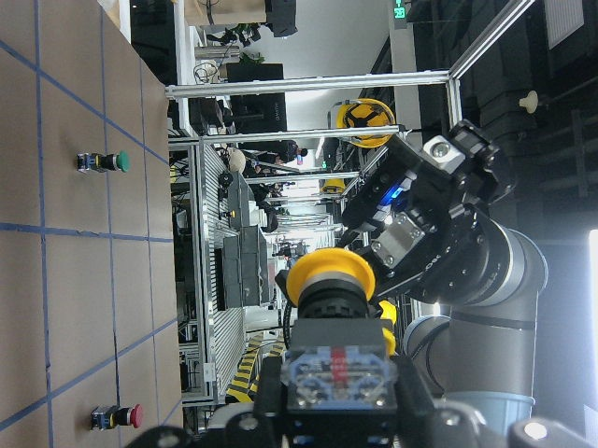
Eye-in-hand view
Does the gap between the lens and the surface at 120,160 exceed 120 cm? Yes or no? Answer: No
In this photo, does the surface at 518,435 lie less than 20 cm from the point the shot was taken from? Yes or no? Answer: Yes
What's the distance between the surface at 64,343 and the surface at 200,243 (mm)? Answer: They're about 1013 mm apart.
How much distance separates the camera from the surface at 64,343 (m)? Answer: Maybe 0.672 m.
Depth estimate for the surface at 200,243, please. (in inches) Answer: It's roughly 66.1 in from the lens.
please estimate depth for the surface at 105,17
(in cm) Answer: The depth is 90.1 cm.
